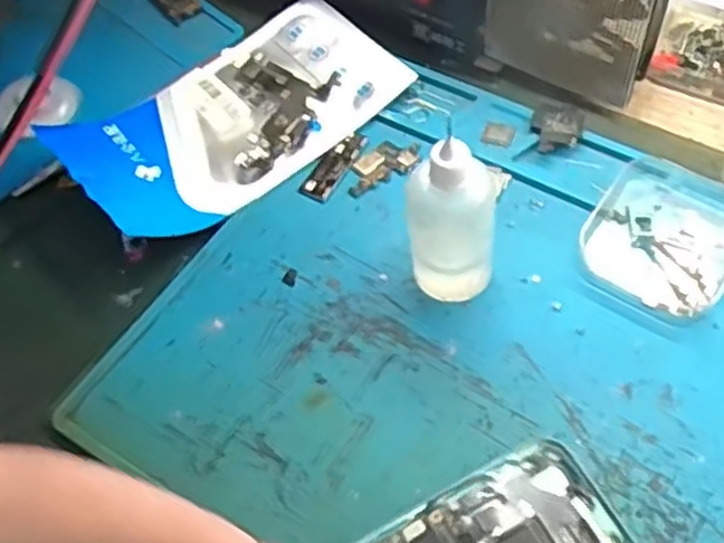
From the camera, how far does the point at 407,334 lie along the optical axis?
339 mm

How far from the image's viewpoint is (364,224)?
1.230ft

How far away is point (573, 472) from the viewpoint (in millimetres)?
295

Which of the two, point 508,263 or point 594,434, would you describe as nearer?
point 594,434

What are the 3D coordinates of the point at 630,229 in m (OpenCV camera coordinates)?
(0.119, -0.019, 0.351)

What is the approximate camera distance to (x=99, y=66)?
1.413ft

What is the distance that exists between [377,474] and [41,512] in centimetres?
13.4

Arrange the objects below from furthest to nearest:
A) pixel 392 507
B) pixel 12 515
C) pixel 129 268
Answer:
pixel 129 268, pixel 392 507, pixel 12 515

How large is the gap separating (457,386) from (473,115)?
5.54 inches

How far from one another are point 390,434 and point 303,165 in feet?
0.47

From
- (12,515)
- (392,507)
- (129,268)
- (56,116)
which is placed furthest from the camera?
(56,116)

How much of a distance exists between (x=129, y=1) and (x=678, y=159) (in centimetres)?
30.1

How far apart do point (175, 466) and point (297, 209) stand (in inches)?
5.03

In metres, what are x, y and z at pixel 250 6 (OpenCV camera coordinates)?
(-0.063, -0.152, 0.465)

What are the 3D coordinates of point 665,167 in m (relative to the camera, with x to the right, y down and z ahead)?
(0.140, -0.048, 0.365)

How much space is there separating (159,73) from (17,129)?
0.273ft

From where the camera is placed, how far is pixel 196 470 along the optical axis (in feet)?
1.04

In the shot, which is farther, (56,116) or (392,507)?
(56,116)

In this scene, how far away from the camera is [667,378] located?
12.45 inches

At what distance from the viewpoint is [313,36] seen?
1.412 ft

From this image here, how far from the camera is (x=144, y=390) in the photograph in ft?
1.11

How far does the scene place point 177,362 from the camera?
343 millimetres
